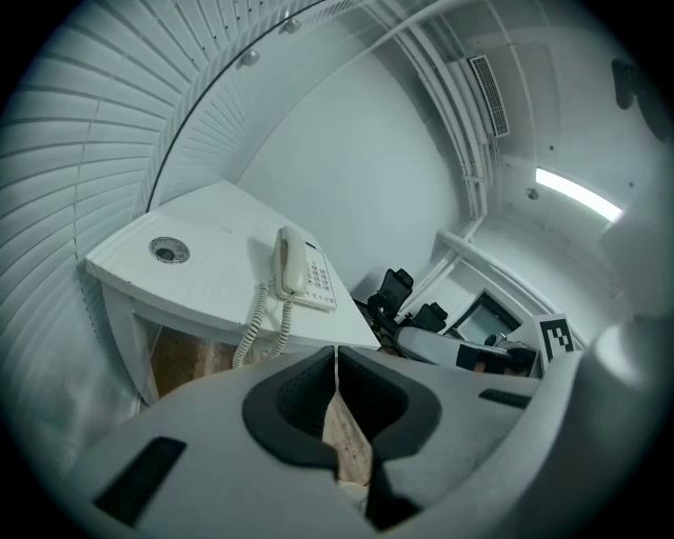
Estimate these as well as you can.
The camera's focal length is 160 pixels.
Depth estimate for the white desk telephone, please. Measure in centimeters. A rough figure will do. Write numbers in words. thirty-two centimetres
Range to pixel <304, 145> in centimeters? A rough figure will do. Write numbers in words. one hundred ten centimetres
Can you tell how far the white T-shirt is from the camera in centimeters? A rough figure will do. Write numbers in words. no white T-shirt in this image
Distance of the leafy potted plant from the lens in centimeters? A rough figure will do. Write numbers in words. not in this picture
